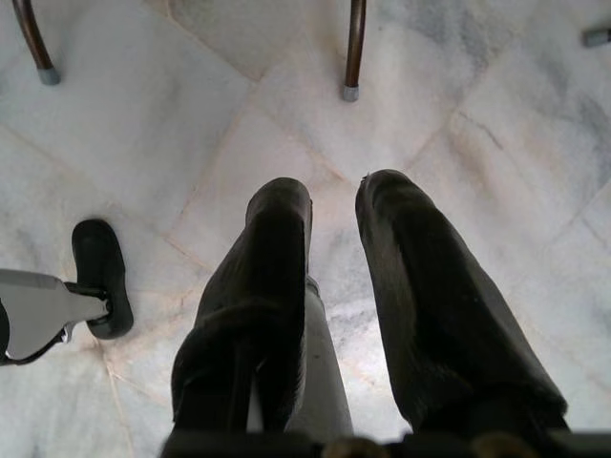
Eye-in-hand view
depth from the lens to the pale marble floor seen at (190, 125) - 24.5 inches
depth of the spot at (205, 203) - 24.7 inches
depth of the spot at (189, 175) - 24.6 inches
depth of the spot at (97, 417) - 25.8 inches
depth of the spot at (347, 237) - 25.5 inches
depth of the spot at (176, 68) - 24.3 inches
